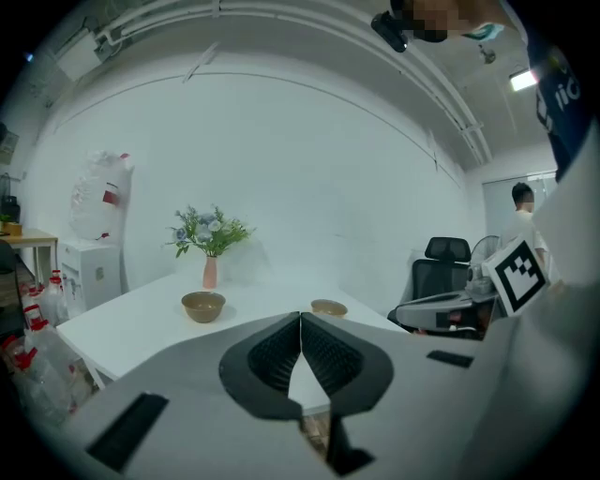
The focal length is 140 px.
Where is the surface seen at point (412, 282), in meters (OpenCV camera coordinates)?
(0.918, 0.333, 0.936)

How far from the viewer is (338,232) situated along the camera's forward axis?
0.800m

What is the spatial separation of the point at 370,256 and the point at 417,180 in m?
0.906

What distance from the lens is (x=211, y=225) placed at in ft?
1.428

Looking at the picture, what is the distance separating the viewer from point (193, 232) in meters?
0.415

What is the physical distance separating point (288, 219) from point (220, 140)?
60.3 centimetres

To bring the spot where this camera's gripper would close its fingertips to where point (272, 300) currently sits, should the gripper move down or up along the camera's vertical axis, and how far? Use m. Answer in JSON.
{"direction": "down", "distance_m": 0.175}

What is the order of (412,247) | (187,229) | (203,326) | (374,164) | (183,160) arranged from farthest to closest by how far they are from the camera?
(412,247)
(374,164)
(183,160)
(187,229)
(203,326)

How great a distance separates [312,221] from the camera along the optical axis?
0.762 metres

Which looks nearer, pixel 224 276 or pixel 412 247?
pixel 224 276

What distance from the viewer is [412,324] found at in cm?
13.3

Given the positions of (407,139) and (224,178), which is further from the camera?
(407,139)

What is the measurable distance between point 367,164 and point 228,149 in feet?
2.905

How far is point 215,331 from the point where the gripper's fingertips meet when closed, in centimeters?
31.0

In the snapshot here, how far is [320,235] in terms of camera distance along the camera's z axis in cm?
77.3

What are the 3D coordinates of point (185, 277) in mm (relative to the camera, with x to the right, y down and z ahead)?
(-547, 172, 563)

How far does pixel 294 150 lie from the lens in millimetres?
736

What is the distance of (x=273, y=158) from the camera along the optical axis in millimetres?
707

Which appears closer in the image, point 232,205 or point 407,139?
point 232,205

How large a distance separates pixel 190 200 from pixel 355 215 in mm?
933

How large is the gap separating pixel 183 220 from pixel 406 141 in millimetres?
1789

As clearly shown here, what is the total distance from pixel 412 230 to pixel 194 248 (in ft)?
4.913

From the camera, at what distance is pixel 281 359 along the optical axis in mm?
72

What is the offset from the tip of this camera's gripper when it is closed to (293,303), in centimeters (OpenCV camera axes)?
(-2.7, 18.5, 40.8)

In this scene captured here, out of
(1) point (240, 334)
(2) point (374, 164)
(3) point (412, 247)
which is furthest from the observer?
(3) point (412, 247)

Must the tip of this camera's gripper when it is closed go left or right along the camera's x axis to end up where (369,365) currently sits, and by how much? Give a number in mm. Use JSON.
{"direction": "right", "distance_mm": 21}

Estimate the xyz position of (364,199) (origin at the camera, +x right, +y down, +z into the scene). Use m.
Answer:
(0.421, -0.273, 0.846)
